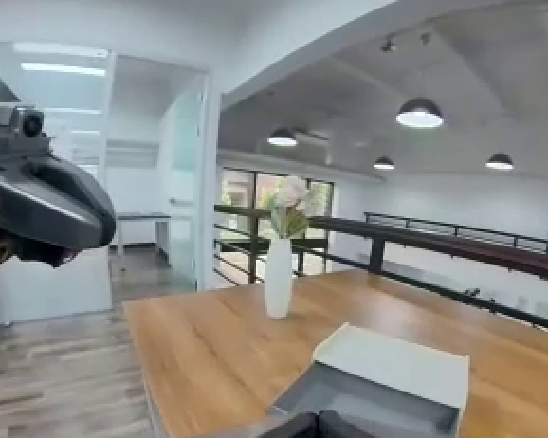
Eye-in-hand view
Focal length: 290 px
> How far do you reckon the surface at x=256, y=150 is from the surface at x=112, y=355 in m?
Straight-line distance, the surface at x=256, y=150 to the surface at x=112, y=355: 4.75 metres.
> Say how far the surface at x=435, y=110 is from the surface at x=234, y=33. Report lengths in m.
The surface at x=435, y=110 and the surface at x=234, y=33 are 2.42 metres apart.
> How far back from the lens is the surface at x=256, y=150 in m?
In this image, the depth of the surface at x=256, y=150 is roughly 5.91 metres.
> I wonder if the surface at x=435, y=110 is further away from the camera than the surface at x=357, y=355.
yes
> Need depth of the surface at x=421, y=146 from the camera. Report lengths in m.
The range from the camera to the surface at x=421, y=146 is 6.45 metres.
> So how far away from us is the surface at x=224, y=300 in this picture in m?
The depth of the surface at x=224, y=300 is 0.88 metres.
> The surface at x=112, y=355 — depth in m?
The photo places the surface at x=112, y=355 at a depth of 1.88 metres.
